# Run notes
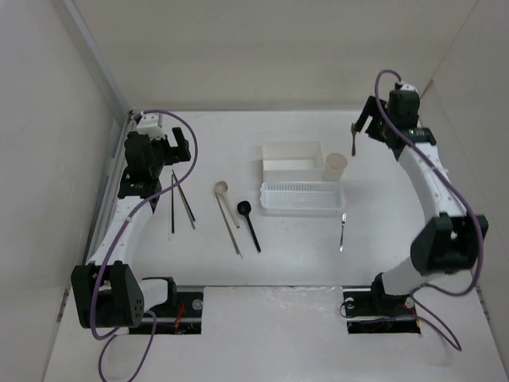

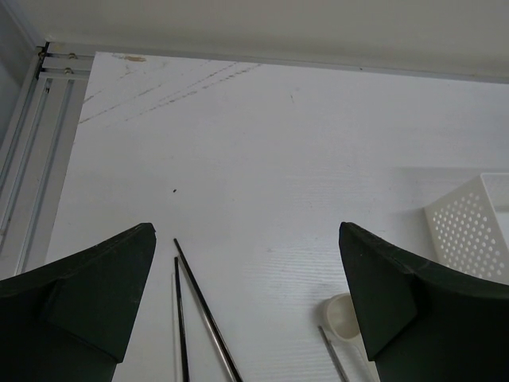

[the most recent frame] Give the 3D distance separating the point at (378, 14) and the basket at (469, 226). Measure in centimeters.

32.5 cm

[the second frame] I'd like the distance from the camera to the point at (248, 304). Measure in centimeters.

34.4 cm

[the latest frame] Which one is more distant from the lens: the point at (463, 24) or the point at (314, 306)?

the point at (463, 24)

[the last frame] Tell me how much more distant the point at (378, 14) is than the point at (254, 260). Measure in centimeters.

8.7 cm

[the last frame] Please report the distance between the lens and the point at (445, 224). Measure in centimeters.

37.9 cm

